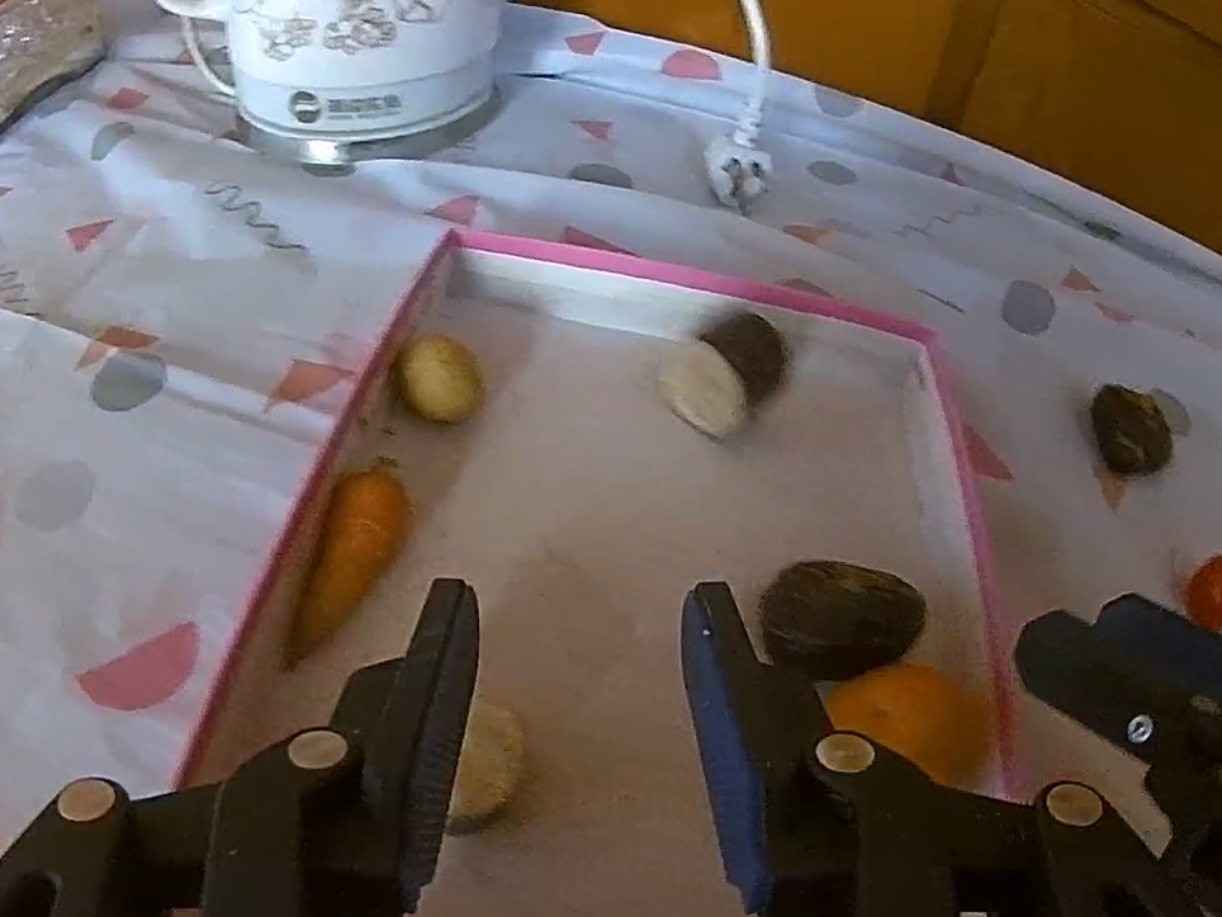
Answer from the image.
[request] Using column numbers that increase to the right, is the column of the dark brown fruit at pixel (832, 619) the smaller number compared with the carrot?
a: yes
b: no
[reply] b: no
[request] To carry something from the carrot over to the dark brown fruit at pixel (832, 619), which direction in the camera image does the arm travel, right or left?
a: right
b: left
[reply] a: right
